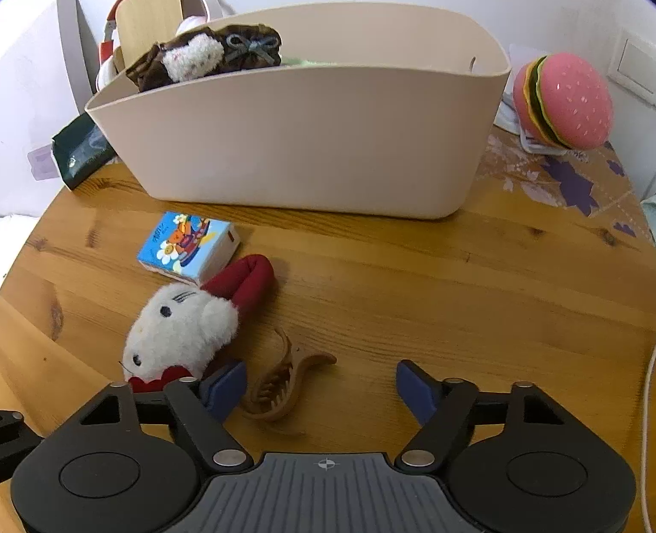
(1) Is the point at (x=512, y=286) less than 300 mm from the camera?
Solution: yes
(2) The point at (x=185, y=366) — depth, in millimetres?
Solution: ~123 mm
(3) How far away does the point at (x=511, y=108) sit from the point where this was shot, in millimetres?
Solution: ~240 mm
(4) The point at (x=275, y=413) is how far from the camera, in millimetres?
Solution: ~126 mm
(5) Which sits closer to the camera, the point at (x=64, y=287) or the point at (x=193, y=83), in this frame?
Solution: the point at (x=193, y=83)
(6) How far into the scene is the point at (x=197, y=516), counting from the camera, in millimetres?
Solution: ~37 mm
